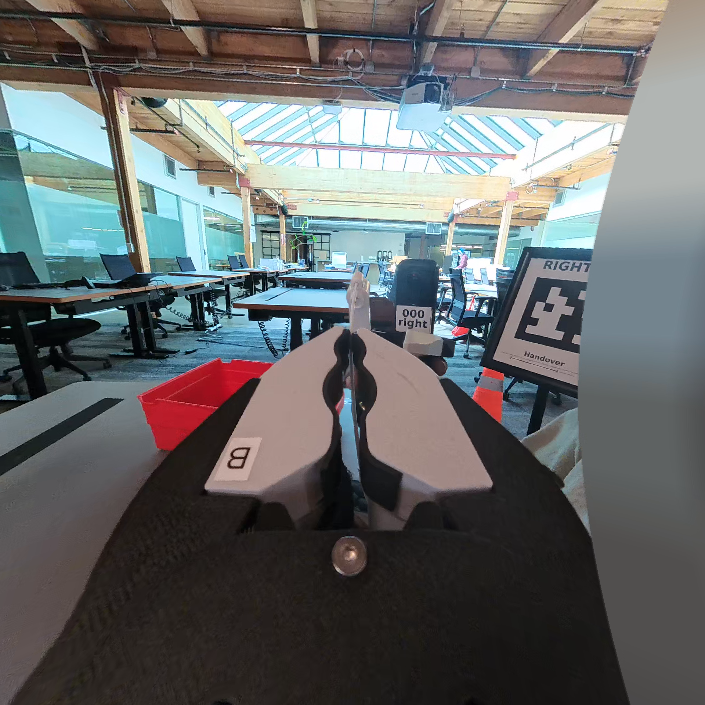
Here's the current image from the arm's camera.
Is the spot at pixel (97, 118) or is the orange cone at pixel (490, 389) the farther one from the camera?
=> The spot at pixel (97, 118) is the farther one.
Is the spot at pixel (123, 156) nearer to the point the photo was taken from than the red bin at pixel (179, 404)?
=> nope
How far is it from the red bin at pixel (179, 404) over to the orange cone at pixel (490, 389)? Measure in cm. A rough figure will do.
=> Best guess: 137 cm.
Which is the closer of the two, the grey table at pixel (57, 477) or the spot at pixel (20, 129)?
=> the grey table at pixel (57, 477)
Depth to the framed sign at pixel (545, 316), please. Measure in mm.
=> I'd say 667 mm.
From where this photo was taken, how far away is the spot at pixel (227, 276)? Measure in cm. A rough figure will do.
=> About 429 cm from the camera.
